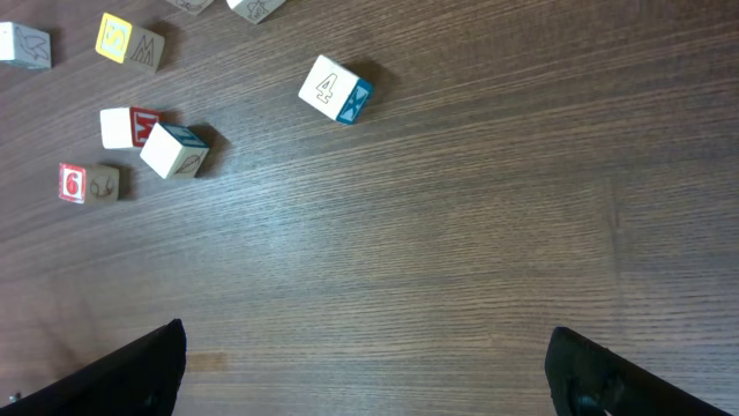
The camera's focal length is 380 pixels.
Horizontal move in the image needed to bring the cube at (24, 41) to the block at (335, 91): right.
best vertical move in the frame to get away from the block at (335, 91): down
